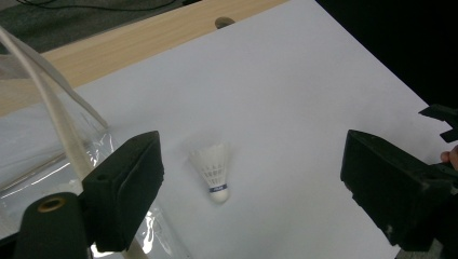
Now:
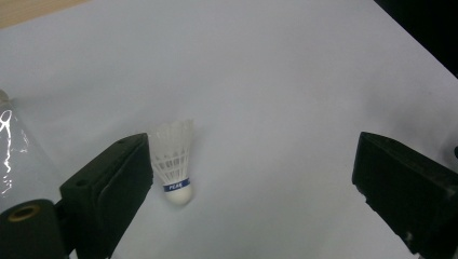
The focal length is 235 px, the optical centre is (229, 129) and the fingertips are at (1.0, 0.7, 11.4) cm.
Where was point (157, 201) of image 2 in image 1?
[203, 199]
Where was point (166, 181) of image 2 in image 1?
[212, 185]
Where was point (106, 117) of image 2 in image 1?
[168, 138]
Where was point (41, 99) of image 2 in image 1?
[127, 126]
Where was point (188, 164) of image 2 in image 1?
[226, 173]
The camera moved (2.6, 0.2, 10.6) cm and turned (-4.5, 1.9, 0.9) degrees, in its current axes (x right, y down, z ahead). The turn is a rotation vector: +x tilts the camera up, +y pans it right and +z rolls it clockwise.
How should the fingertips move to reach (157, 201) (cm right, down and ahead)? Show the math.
Same point in image 1: (203, 199)
Lens distortion: small
Corrected for the turn = (203, 199) rotated by (4.5, -1.9, -0.9) degrees = (197, 180)
Parallax in x = 197 - 157 = 40 px
Pixels from centre = 197 - 229 = -32 px
Depth = (focal length · move right - pixels from centre · move ahead) / parallax = (235 · 2.6 - (-32) · 10.6) / 40 = (611 - (-339.2)) / 40 = 950.2 / 40 = 23.8 cm
Right of the camera = (x - centre x) · depth / focal length = (157 - 229) · 23.8 / 235 = -7.3 cm
Down from the camera = (y - centre y) · depth / focal length = (201 - 129) · 23.8 / 235 = 7.3 cm
From the fingertips = (right, down, depth) - fingertips = (-7.3, 7.3, 23.8) - (1.0, 0.7, 11.4) = (-8.3, 6.6, 12.4) cm
Between the fingers? no
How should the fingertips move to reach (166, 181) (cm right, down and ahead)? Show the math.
Same point in image 1: (212, 185)
Lens distortion: small
Corrected for the turn = (212, 185) rotated by (4.5, -1.9, -0.9) degrees = (205, 166)
Parallax in x = 205 - 166 = 39 px
Pixels from centre = 205 - 229 = -24 px
Depth = (focal length · move right - pixels from centre · move ahead) / parallax = (235 · 2.6 - (-24) · 10.6) / 39 = (611 - (-254.4)) / 39 = 865.4 / 39 = 22.2 cm
Right of the camera = (x - centre x) · depth / focal length = (166 - 229) · 22.2 / 235 = -6.0 cm
Down from the camera = (y - centre y) · depth / focal length = (181 - 129) · 22.2 / 235 = 4.9 cm
From the fingertips = (right, down, depth) - fingertips = (-6.0, 4.9, 22.2) - (1.0, 0.7, 11.4) = (-7.0, 4.2, 10.8) cm
Between the fingers? no
